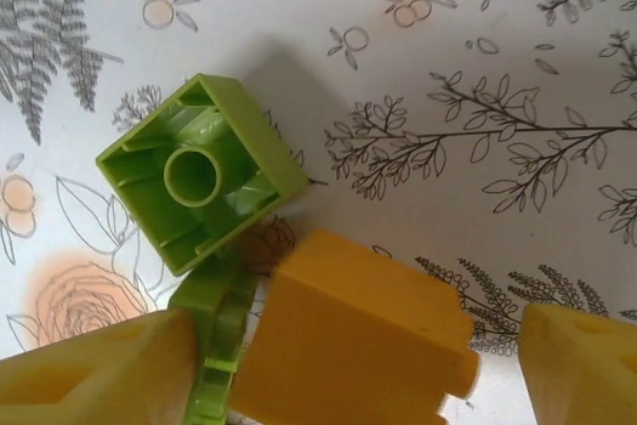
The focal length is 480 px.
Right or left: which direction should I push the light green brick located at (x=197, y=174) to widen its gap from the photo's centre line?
Left
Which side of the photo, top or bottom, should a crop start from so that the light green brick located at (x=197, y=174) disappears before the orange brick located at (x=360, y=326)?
Top
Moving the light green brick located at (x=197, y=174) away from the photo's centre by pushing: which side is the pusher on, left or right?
Right
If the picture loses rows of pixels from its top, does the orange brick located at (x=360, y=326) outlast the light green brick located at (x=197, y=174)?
Yes
